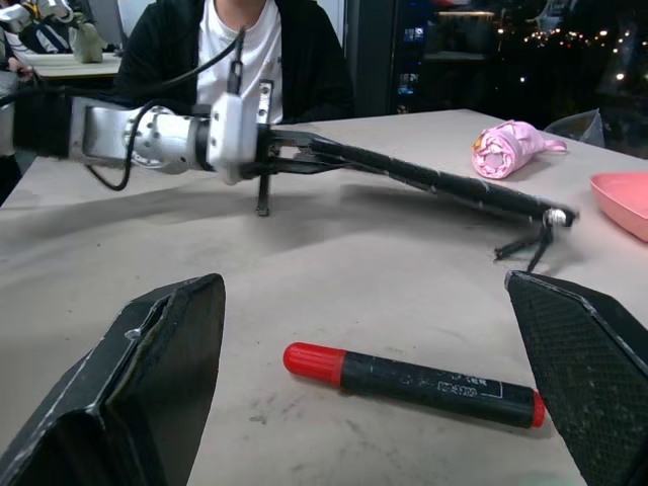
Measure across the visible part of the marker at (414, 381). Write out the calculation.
True size ≈ 1.8 cm
Opposite edges: (411, 402), (418, 365)
Apparent size = √((418 - 411)² + (402 - 365)²) = 38 px
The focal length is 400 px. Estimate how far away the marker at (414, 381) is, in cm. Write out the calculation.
Distance = focal length · true size / apparent size = 400 · 1.8 / 38 = 18.9 cm
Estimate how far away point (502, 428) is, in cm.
18.4
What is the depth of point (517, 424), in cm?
17.9
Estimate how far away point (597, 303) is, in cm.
7.3
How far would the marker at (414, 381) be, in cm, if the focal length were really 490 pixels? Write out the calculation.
Distance = focal length · true size / apparent size = 490 · 1.8 / 38 = 23.2 cm
